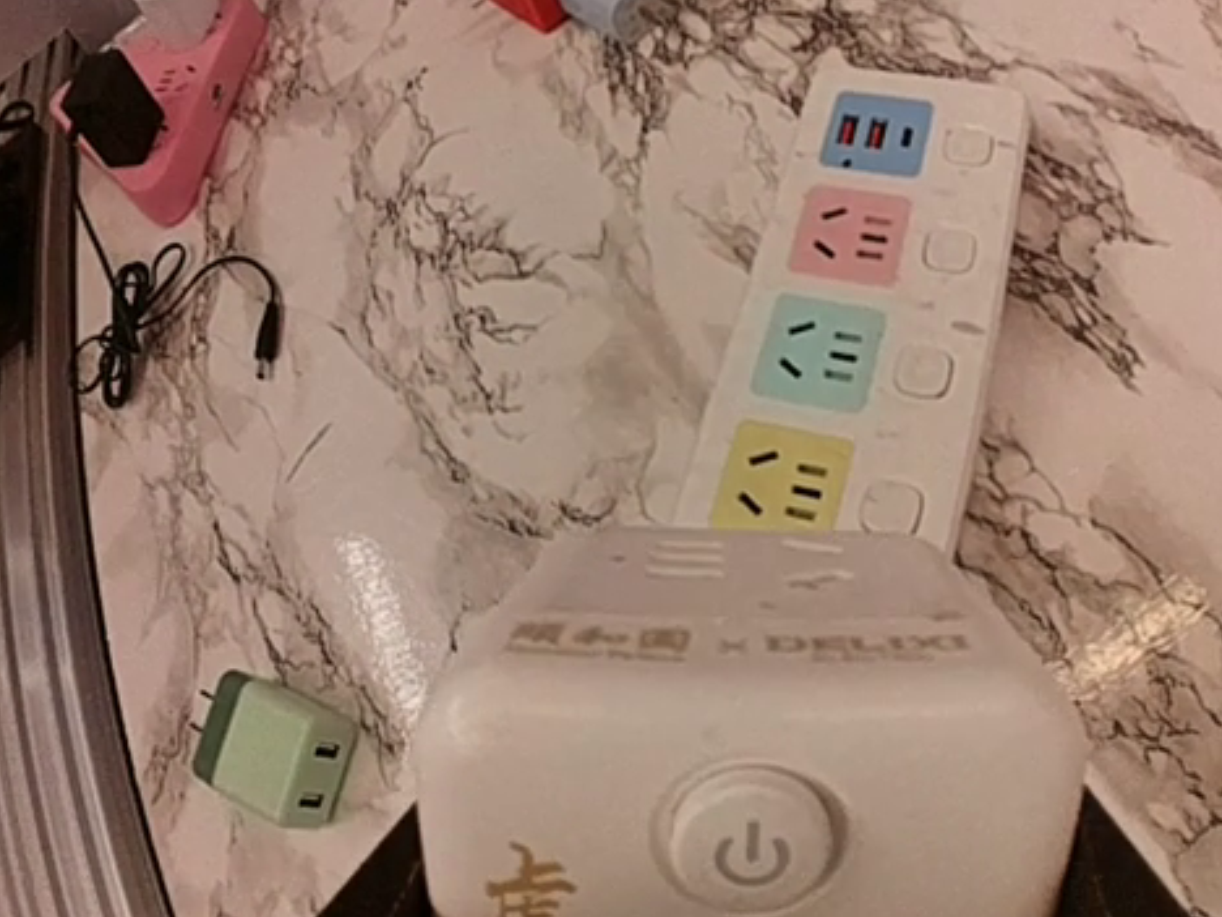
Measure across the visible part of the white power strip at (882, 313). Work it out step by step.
Real size ≈ 7.4 cm
Edge pixels: (751, 289), (995, 335)
Size in the image = √((995 - 751)² + (335 - 289)²) = 248 px
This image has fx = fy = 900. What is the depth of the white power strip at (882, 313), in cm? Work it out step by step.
Distance = focal length · real size / size in the image = 900 · 7.4 / 248 = 26.9 cm
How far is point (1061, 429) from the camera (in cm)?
26.6
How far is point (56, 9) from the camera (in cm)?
53.5
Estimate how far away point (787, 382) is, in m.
0.259
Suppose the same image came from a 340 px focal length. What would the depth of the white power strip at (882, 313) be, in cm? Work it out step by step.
Distance = focal length · real size / size in the image = 340 · 7.4 / 248 = 10.1 cm
